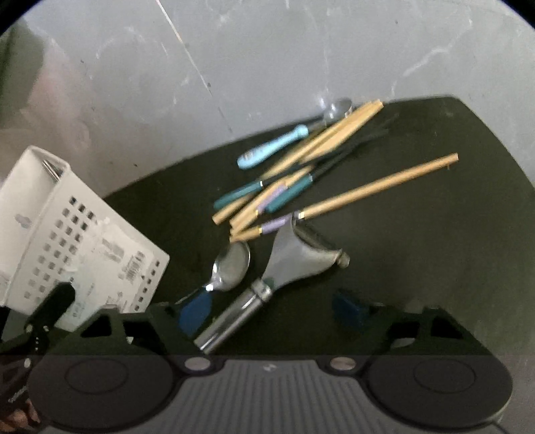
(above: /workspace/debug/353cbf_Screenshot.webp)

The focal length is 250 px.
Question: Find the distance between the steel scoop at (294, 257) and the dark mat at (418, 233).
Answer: ~10.4 cm

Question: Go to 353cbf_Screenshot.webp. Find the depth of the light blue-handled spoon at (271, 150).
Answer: Depth: 26.6 cm.

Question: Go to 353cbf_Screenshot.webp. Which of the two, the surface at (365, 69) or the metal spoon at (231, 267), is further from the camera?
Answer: The surface at (365, 69), I'd say.

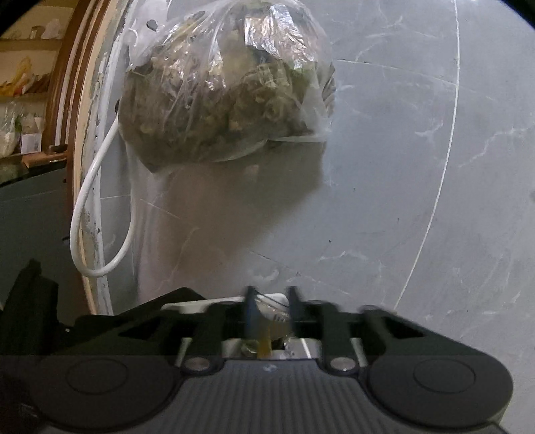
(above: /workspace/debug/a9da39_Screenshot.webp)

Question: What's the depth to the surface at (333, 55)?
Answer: Roughly 26.1 cm.

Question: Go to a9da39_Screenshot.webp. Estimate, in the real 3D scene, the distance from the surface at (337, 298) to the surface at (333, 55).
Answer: The distance is about 33.3 cm.

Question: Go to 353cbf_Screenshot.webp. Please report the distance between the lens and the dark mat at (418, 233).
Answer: I'd estimate 17.6 cm.

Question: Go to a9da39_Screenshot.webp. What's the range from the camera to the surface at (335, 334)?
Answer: 7.0 cm or so.

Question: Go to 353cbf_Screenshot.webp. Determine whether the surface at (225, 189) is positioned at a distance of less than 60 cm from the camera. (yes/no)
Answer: Yes

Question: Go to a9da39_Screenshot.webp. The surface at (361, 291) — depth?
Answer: 30.9 cm from the camera.

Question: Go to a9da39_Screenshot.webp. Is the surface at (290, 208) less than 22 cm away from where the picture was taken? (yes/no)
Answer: No

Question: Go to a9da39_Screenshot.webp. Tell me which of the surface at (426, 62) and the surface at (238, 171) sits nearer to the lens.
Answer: The surface at (426, 62) is closer to the camera.

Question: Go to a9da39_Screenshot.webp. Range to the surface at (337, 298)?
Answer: Somewhere near 32.9 cm.

